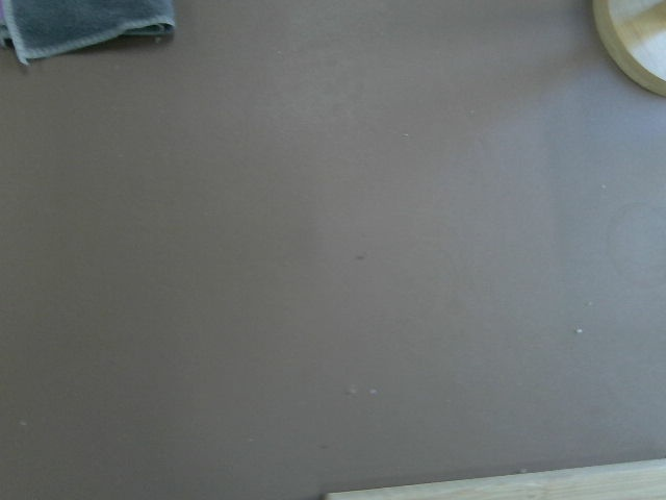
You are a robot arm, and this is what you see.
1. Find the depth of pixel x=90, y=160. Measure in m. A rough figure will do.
0.33 metres
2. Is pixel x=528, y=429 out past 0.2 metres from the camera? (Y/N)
Y
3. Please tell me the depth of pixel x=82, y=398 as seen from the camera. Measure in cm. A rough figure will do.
30 centimetres
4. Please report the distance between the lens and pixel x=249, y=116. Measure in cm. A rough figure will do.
35 centimetres
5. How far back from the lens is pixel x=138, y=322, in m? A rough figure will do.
0.32 metres
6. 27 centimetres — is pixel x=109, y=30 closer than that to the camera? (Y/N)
N
